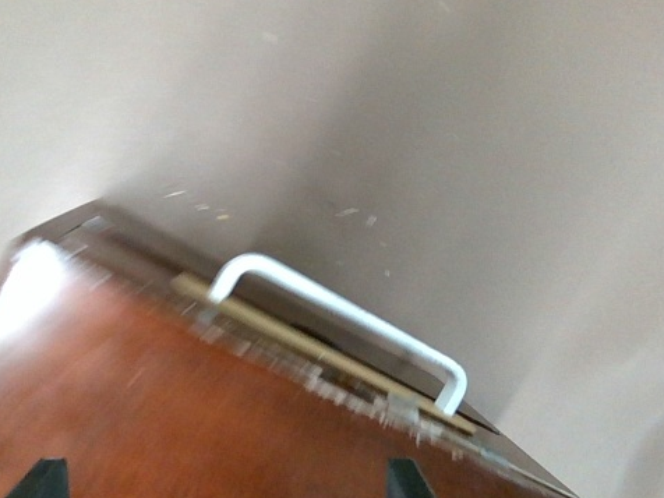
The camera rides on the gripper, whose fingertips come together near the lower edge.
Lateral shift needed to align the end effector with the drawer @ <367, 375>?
right by 7.1 cm
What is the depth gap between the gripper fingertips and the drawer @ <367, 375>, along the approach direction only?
14.1 cm
